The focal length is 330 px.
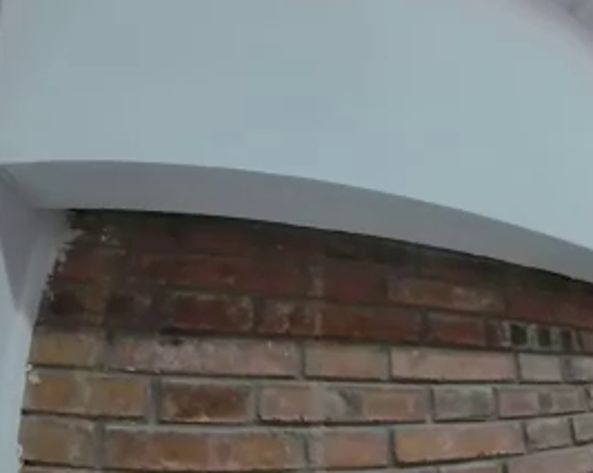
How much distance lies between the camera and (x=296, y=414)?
368mm

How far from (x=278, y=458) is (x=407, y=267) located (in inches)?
13.39

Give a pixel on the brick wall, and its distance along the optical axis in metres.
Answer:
(378, 423), 0.375 metres

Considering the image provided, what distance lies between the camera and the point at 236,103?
1.243ft

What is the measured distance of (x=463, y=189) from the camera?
39.1 cm

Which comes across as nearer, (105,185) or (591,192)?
(105,185)

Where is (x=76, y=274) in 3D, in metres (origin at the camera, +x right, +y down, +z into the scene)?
(-0.301, 0.036, 0.433)

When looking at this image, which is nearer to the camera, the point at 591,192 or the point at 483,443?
the point at 483,443

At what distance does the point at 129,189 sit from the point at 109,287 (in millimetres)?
137

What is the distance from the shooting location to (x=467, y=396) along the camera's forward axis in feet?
1.337

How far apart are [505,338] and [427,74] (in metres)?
0.429

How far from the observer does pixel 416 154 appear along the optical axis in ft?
1.291

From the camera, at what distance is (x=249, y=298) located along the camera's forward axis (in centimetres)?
44.5

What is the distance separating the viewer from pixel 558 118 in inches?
20.09

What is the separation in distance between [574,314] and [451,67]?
51.8 centimetres

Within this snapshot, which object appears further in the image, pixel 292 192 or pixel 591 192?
pixel 591 192

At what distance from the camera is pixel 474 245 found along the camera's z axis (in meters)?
0.455

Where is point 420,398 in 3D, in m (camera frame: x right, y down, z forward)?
(0.170, 0.218, 0.398)
